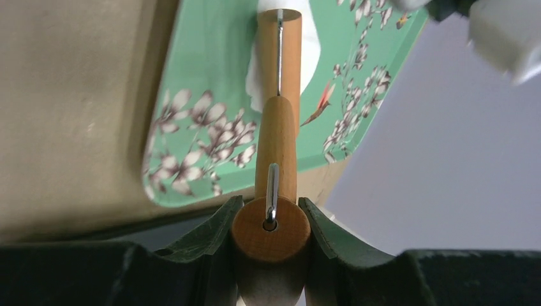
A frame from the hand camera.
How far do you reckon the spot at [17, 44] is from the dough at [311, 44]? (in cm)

About 20.9 cm.

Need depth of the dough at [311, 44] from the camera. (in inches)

Estimated at 10.2 in.

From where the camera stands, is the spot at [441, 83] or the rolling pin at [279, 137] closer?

The rolling pin at [279, 137] is closer.

